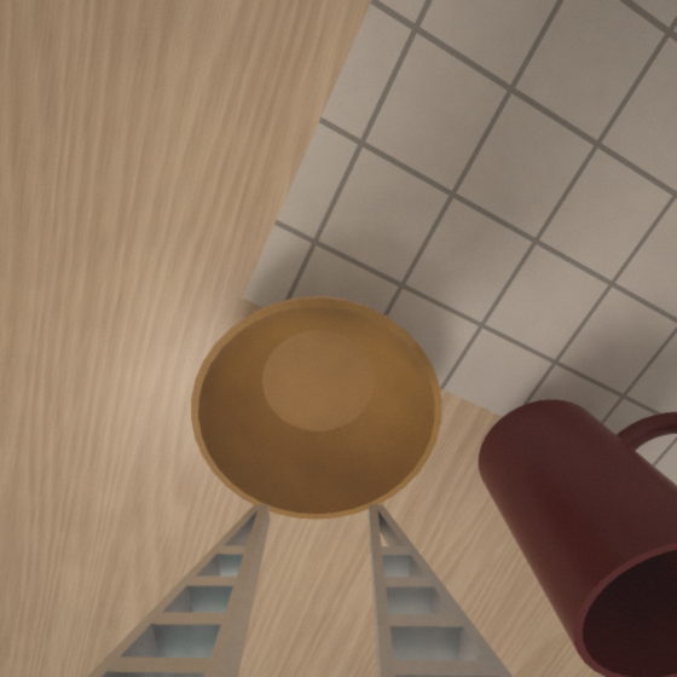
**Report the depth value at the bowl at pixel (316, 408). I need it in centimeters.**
20.6

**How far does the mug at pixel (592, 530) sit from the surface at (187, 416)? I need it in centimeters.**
18.1

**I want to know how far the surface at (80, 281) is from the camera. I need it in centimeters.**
18.5

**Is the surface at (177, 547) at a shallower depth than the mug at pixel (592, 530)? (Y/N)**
N

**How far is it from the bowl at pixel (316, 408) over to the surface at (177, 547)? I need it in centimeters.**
12.3

